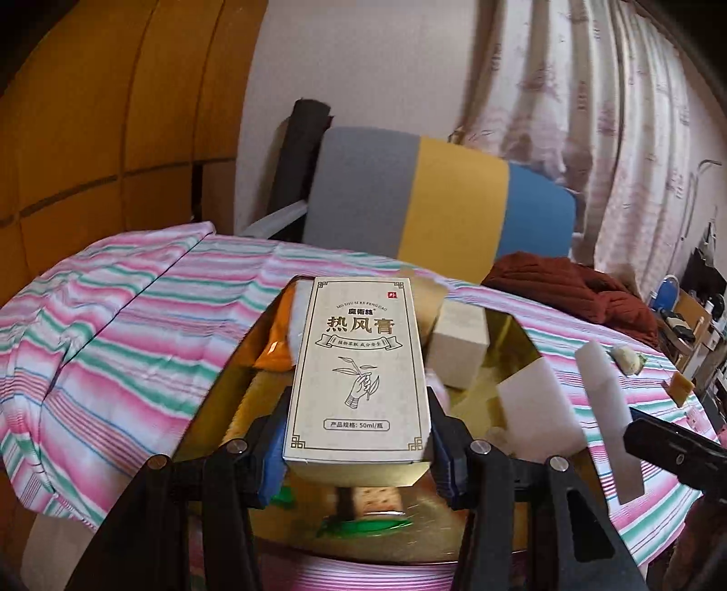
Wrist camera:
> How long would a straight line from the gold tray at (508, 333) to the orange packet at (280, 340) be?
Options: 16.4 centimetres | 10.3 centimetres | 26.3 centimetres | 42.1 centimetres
26.3 centimetres
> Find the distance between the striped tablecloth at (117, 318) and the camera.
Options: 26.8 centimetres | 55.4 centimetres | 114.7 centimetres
26.8 centimetres
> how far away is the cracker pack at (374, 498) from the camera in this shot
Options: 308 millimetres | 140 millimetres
140 millimetres
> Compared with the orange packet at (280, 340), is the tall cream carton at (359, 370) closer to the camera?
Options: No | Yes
Yes
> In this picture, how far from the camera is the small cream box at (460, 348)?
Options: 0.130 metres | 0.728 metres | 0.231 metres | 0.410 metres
0.231 metres
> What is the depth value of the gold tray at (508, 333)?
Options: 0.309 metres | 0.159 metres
0.309 metres
